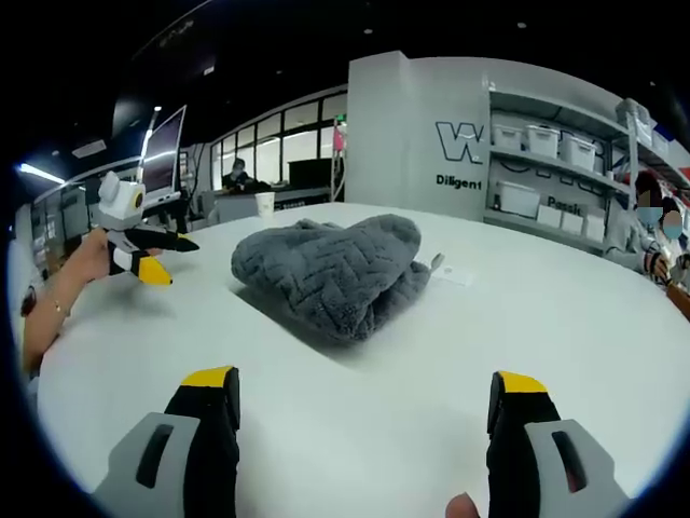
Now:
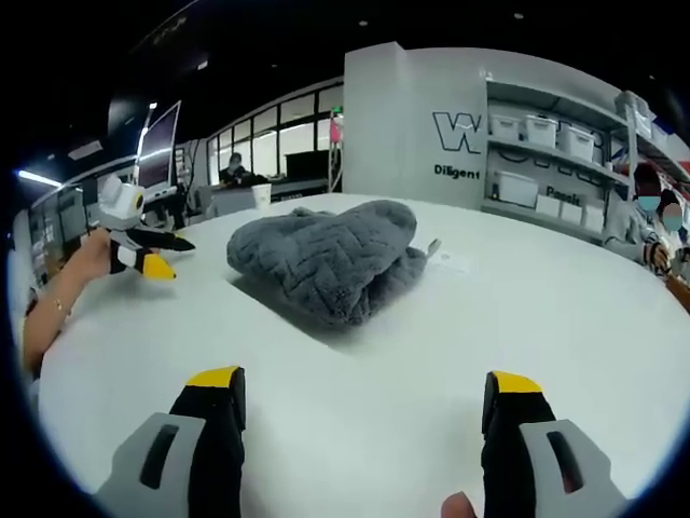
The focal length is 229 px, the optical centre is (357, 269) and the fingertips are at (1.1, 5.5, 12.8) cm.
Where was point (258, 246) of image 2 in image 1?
[263, 258]
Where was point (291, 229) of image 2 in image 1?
[297, 241]
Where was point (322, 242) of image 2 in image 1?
[329, 257]
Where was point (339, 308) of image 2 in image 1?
[345, 323]
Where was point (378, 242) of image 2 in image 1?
[384, 258]
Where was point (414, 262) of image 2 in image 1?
[418, 277]
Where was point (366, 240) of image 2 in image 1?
[372, 256]
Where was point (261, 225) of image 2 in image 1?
[266, 236]
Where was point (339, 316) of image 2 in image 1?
[345, 332]
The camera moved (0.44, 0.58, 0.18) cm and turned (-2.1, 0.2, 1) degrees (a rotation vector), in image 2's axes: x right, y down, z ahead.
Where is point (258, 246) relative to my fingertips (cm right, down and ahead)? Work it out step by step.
In image 1: (263, 258)
Lens distortion: small
Corrected for the turn = (263, 258) rotated by (2.1, -0.2, -1) degrees = (262, 251)
Disparity in y = 251 - 246 = 5 px, too small to triangulate
Estimated depth ~ 21.7 cm
Right of the camera ~ -10.0 cm
Down from the camera ~ -2.3 cm
Offset = (right, down, depth) - fingertips = (-10.0, -2.3, 21.7) - (1.1, 5.5, 12.8) = (-11.1, -7.8, 8.9) cm
Between the fingers? no
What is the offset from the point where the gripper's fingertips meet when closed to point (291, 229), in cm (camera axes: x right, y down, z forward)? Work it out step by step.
In image 1: (297, 241)
Lens distortion: small
Corrected for the turn = (297, 241) rotated by (2.1, -0.2, -1) degrees = (295, 233)
Disparity in x = 295 - 291 = 4 px, too small to triangulate
Estimated depth ~ 24.0 cm
Right of the camera ~ -7.2 cm
Down from the camera ~ -4.4 cm
Offset = (right, down, depth) - fingertips = (-7.2, -4.4, 24.0) - (1.1, 5.5, 12.8) = (-8.3, -9.9, 11.2) cm
Between the fingers? no
